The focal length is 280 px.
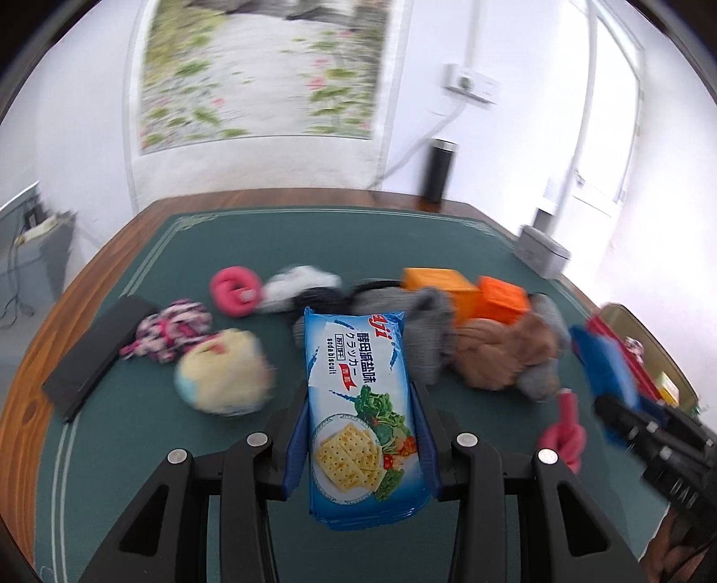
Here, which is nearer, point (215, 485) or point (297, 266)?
point (215, 485)

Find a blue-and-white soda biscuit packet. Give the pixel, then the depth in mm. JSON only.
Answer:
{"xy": [358, 395], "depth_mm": 103}

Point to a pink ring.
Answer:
(235, 292)

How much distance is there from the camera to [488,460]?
0.214 ft

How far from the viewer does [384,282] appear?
254 mm

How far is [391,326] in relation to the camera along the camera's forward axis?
0.412 feet

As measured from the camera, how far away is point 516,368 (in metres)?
0.20

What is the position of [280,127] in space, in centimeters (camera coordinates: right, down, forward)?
(-21.0, -48.6, 56.6)

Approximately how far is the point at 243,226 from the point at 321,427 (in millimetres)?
443

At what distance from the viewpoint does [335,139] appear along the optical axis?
2.047 feet

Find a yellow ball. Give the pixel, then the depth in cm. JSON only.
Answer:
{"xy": [223, 372], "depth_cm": 16.0}

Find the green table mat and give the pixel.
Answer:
(134, 448)

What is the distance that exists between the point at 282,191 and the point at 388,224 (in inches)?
12.84

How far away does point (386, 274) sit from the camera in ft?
1.20

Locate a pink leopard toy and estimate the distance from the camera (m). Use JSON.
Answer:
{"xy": [172, 329], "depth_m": 0.194}

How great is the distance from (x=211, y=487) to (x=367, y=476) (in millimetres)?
54

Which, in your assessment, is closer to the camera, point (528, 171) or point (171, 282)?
point (171, 282)

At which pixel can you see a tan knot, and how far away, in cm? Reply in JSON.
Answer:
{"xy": [506, 354], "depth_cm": 20.7}

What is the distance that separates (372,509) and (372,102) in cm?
80.2

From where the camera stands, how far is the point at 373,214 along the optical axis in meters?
0.56

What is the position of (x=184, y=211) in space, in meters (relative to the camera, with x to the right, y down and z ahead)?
(-0.405, -0.238, 0.499)

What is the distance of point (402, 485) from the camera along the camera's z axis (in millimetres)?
88

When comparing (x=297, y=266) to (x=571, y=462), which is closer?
(x=571, y=462)
